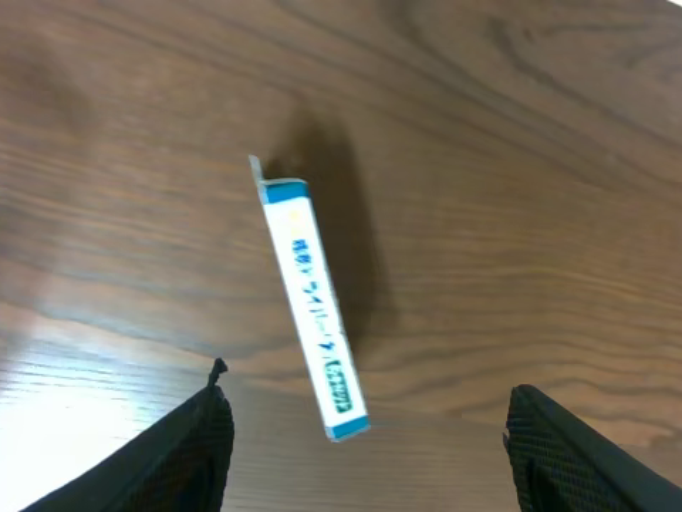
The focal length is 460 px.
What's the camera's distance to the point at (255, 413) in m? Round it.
0.31 m
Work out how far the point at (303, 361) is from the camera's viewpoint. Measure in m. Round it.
0.31 m
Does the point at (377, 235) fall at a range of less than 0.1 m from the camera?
No
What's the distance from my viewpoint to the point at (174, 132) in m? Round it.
0.29 m
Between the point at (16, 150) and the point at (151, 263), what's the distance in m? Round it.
0.10 m
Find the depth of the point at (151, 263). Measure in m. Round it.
0.29 m
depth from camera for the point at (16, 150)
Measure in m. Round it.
0.28 m
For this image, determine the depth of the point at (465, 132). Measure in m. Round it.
0.32 m
